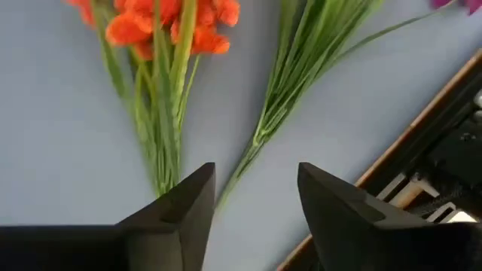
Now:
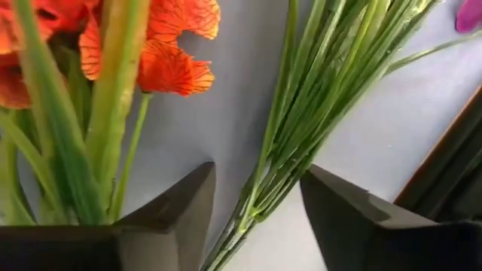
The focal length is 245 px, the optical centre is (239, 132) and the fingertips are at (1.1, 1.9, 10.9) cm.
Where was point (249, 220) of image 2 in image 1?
[262, 138]
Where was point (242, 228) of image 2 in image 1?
[257, 142]
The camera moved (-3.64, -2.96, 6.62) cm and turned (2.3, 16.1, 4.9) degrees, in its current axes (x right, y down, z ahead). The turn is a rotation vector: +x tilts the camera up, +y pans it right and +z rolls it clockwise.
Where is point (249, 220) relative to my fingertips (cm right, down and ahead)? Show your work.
Match in image 1: (262, 138)
Lens distortion: small
Corrected for the turn = (262, 138) rotated by (-2.3, -16.1, -4.9) degrees = (193, 149)
Shift in y = 149 − 220 = -71 px
Pixels from centre = 149 − 132 = 17 px
Depth = (focal length × move down − pixels from centre × move ahead) / shift = (245 × (-2.96) − 17 × 6.62) / (-71) = (-725.2 − 112.54) / (-71) = -837.74 / (-71) = 11.8 cm
Right of the camera = (x − centre x) × depth / focal length = (249 − 239) × 11.8 / 245 = 0.5 cm
Down from the camera = (y − centre y) × depth / focal length = (220 − 132) × 11.8 / 245 = 4.2 cm
From the fingertips = (right, down, depth) − fingertips = (0.5, 4.2, 11.8) − (1.1, 1.9, 10.9) = (-0.6, 2.3, 0.9) cm
Would closing now pinch that exact spot? no
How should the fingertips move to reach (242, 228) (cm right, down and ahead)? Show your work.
Match in image 1: (257, 142)
Lens distortion: small
Corrected for the turn = (257, 142) rotated by (-2.3, -16.1, -4.9) degrees = (189, 154)
Shift in y = 154 − 228 = -74 px
Pixels from centre = 154 − 132 = 22 px
Depth = (focal length × move down − pixels from centre × move ahead) / shift = (245 × (-2.96) − 22 × 6.62) / (-74) = (-725.2 − 145.64) / (-74) = -870.84 / (-74) = 11.8 cm
Right of the camera = (x − centre x) × depth / focal length = (242 − 239) × 11.8 / 245 = 0.1 cm
Down from the camera = (y − centre y) × depth / focal length = (228 − 132) × 11.8 / 245 = 4.6 cm
From the fingertips = (right, down, depth) − fingertips = (0.1, 4.6, 11.8) − (1.1, 1.9, 10.9) = (-1.0, 2.7, 0.9) cm
Would closing now pinch that exact spot? no
